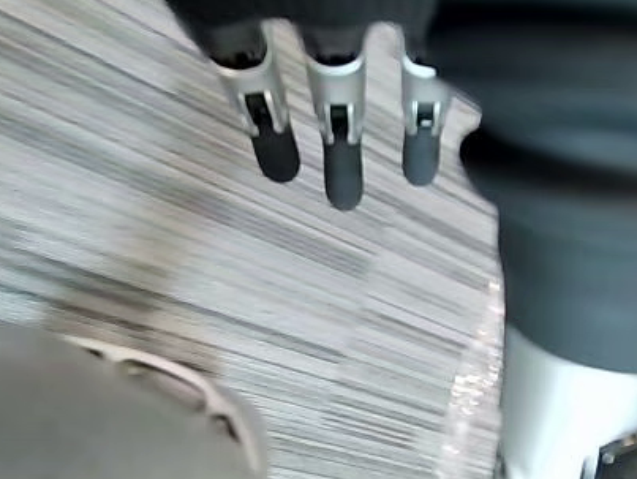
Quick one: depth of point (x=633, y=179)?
Roughly 5.4 centimetres
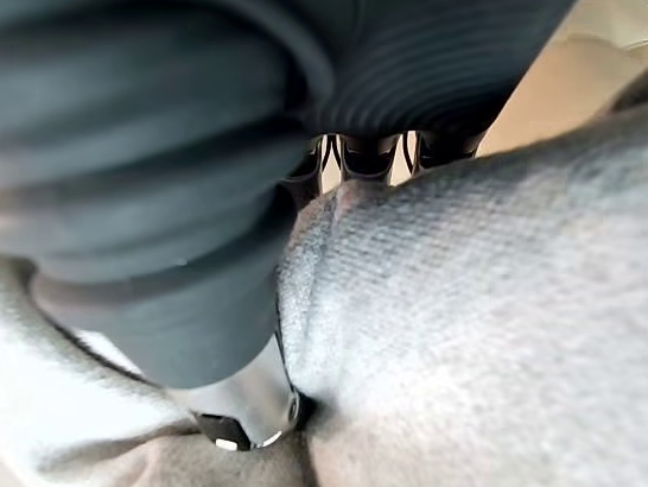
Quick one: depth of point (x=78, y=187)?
Roughly 4.5 centimetres
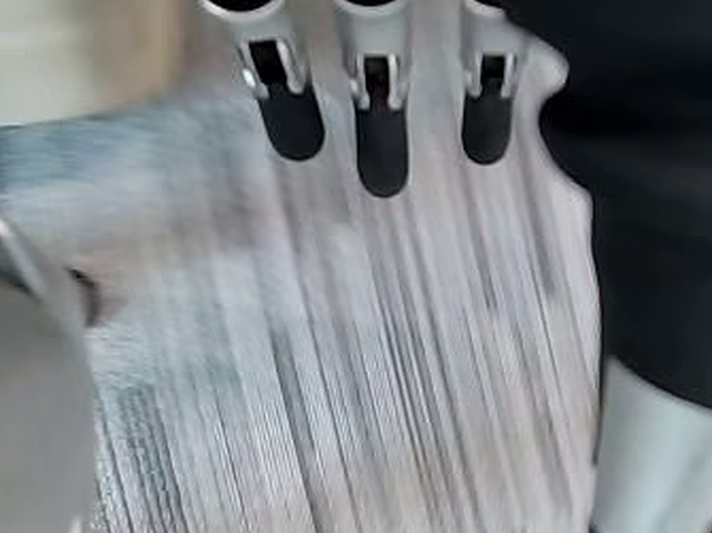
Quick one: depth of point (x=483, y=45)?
Roughly 13.2 centimetres
